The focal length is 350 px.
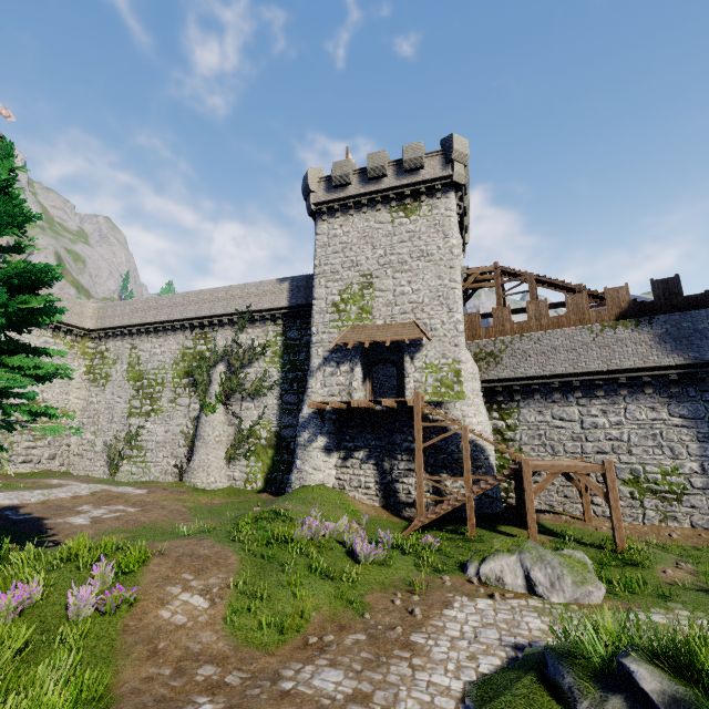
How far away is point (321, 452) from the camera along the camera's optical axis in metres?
21.4

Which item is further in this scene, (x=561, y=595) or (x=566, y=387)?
(x=566, y=387)

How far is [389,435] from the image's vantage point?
69.2 ft

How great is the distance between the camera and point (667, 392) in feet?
57.0

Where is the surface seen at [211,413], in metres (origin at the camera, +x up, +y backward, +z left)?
(-4.57, -27.31, 11.05)

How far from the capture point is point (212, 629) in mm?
7473

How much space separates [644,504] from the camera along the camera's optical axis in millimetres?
17016

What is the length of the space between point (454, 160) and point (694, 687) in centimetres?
2484

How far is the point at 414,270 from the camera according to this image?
22.5 m

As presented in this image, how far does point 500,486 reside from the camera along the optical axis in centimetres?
2053

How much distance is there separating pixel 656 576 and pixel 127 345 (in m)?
38.3

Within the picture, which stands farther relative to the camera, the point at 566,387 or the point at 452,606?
the point at 566,387

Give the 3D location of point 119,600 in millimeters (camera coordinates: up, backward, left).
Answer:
(-5334, -7672, 5095)

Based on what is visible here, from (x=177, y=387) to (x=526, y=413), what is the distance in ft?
87.5

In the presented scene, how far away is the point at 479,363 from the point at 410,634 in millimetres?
16525

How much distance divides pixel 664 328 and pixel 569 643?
17179 millimetres

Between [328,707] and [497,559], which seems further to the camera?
[497,559]

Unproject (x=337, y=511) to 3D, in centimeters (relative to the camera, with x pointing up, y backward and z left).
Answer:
(-768, -1738, 84)

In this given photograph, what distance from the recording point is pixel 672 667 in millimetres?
4977

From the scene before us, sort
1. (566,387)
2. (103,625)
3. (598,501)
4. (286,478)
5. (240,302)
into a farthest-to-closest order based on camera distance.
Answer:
1. (240,302)
2. (286,478)
3. (566,387)
4. (598,501)
5. (103,625)

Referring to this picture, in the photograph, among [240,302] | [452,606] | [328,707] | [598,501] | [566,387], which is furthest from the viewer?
[240,302]

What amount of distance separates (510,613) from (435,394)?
12.1m

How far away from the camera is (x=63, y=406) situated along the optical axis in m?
32.1
